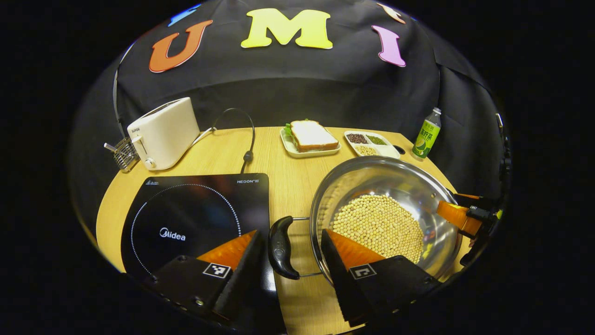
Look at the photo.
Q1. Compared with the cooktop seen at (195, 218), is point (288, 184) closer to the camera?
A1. No.

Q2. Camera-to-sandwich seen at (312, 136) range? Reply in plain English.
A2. The camera is separated from the sandwich seen at (312, 136) by 38.9 cm.

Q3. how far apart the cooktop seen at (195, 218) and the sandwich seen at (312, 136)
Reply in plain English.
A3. The straight-line distance between the cooktop seen at (195, 218) and the sandwich seen at (312, 136) is 34.4 cm.

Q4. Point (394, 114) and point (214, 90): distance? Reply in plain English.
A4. The 3D distance between point (394, 114) and point (214, 90) comes to 89.1 cm.

